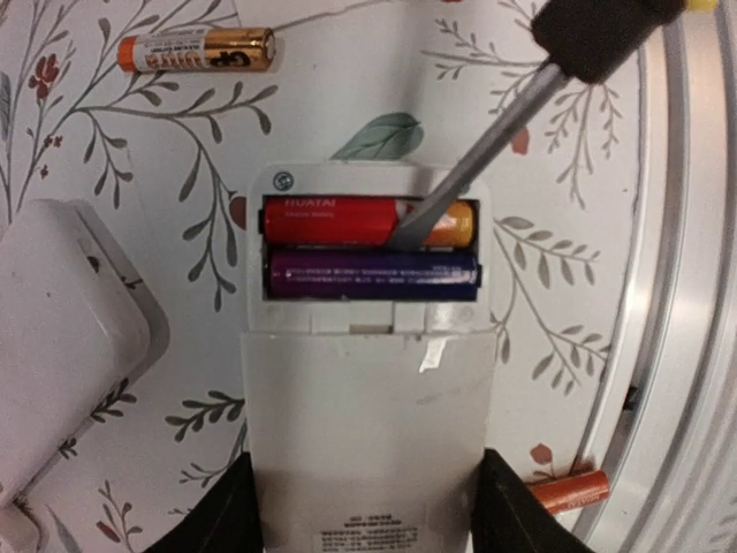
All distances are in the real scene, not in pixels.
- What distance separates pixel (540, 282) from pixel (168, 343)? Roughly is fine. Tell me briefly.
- ~99 mm
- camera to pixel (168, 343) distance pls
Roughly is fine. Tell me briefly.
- Its depth is about 95 mm.
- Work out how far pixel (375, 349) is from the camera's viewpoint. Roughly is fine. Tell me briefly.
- Maybe 78 mm.
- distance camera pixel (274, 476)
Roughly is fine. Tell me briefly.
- 80 mm.
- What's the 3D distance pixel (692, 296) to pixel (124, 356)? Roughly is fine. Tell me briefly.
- Roughly 159 mm.
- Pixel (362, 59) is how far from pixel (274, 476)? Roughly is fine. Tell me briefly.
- Just about 101 mm.
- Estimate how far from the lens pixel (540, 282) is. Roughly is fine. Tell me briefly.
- Pixel (540, 282) sits about 93 mm away.
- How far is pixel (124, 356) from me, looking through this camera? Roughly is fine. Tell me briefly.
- 81 mm or so.
